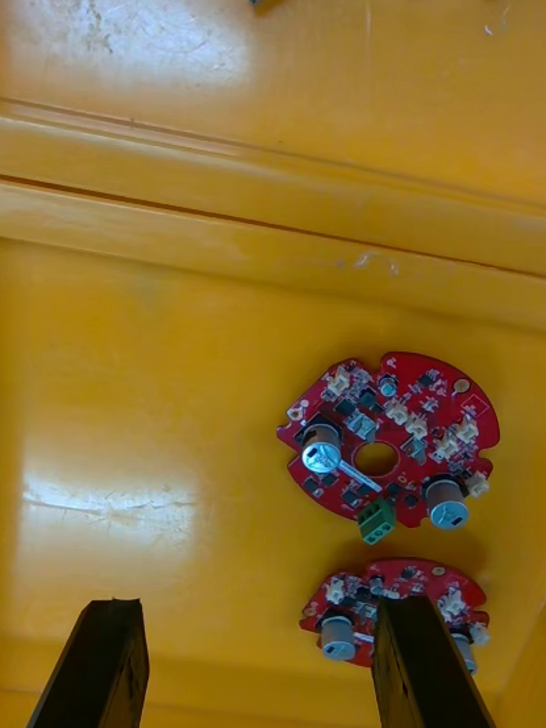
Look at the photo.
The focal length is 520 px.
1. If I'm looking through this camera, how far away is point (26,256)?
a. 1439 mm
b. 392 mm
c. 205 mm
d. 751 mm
c. 205 mm
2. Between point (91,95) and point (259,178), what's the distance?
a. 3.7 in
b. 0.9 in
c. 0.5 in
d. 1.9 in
a. 3.7 in
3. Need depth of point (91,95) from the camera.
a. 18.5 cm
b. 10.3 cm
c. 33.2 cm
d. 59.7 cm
a. 18.5 cm
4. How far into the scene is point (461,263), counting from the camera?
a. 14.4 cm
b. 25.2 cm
a. 14.4 cm
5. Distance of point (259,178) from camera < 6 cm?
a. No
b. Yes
a. No
